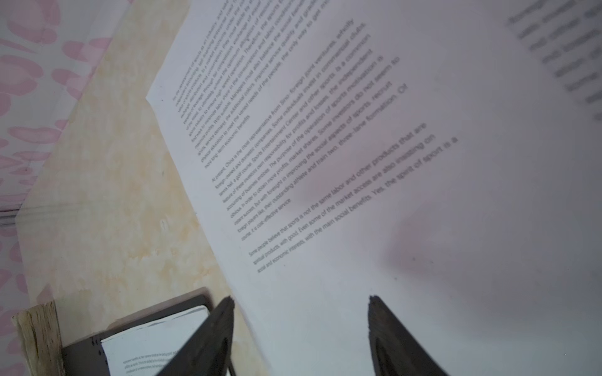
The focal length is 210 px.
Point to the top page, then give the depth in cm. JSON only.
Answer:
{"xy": [391, 163], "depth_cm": 10.8}

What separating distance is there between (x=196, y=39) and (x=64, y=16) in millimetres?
206

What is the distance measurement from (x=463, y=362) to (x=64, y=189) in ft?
1.764

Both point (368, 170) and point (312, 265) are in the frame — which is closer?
point (368, 170)

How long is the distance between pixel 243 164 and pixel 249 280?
0.082 meters

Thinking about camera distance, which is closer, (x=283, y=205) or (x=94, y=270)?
(x=283, y=205)

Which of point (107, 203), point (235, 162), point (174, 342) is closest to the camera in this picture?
point (235, 162)

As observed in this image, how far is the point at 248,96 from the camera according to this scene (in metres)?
0.149

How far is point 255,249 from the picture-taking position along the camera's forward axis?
0.511 ft

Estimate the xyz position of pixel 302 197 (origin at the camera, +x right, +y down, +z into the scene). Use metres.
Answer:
(0.002, 0.005, 0.134)

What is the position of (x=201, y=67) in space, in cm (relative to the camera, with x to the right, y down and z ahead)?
(-8.0, -9.3, 17.3)

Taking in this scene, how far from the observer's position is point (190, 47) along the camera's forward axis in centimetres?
17.8

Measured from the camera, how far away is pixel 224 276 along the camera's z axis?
17.4cm

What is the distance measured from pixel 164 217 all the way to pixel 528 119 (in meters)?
0.265

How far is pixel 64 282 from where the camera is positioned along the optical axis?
379 millimetres

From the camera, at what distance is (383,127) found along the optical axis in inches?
4.26

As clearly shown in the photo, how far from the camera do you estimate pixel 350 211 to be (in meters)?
0.119

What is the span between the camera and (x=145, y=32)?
209 mm
